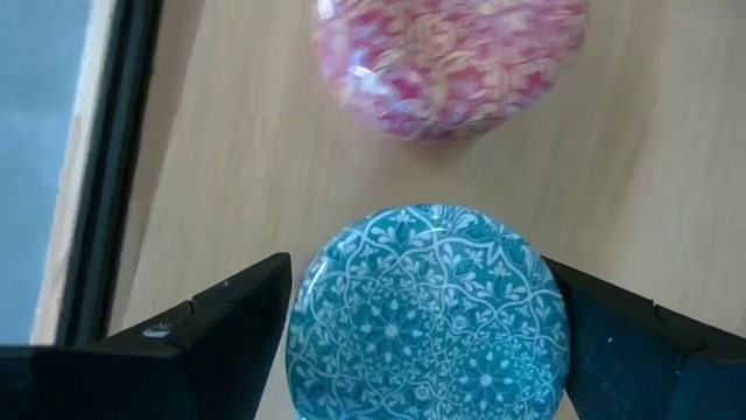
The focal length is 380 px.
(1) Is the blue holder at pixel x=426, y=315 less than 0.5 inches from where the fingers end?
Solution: Nope
